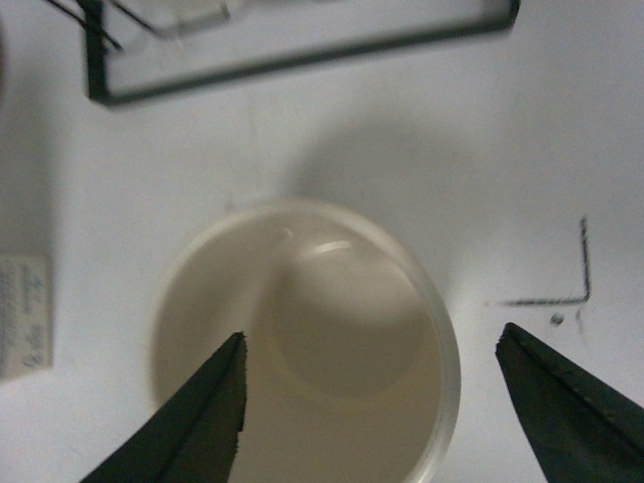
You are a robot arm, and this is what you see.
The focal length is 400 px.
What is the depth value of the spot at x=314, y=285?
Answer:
Approx. 18.2 centimeters.
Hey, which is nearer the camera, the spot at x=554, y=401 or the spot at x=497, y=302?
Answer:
The spot at x=554, y=401.
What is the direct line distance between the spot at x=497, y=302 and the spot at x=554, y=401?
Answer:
Approx. 9.1 centimeters.
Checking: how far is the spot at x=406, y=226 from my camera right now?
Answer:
Approx. 17.7 centimeters.
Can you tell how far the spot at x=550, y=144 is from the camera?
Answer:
Approx. 16.4 centimeters.
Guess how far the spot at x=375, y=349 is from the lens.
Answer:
Approx. 17.6 centimeters.
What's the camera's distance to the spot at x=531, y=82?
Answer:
Approx. 16.6 centimeters.
